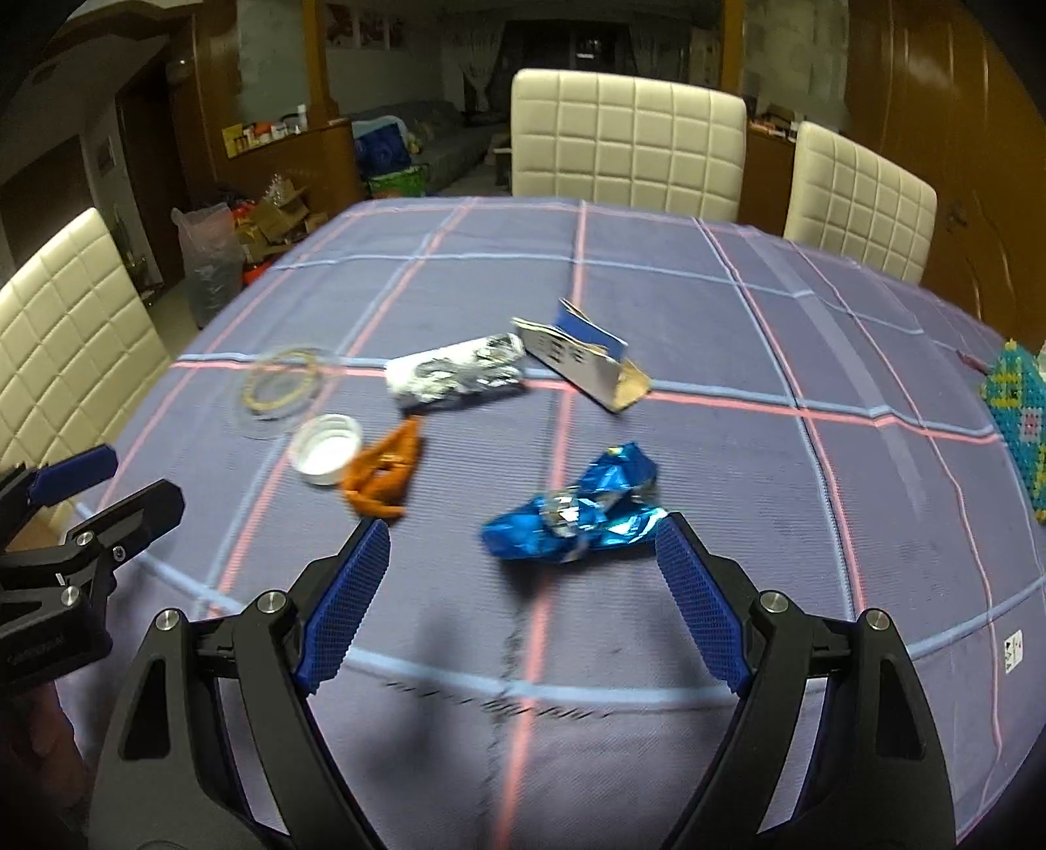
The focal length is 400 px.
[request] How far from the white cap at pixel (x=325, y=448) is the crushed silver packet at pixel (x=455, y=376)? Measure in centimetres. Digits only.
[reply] 8.0
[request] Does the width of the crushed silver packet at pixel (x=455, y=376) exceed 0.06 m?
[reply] no
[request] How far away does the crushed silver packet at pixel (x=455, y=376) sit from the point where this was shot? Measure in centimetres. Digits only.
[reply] 21.1
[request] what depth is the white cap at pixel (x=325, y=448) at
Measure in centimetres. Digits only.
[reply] 19.5
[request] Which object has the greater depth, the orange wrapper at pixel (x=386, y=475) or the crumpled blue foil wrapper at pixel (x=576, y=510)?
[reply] orange wrapper
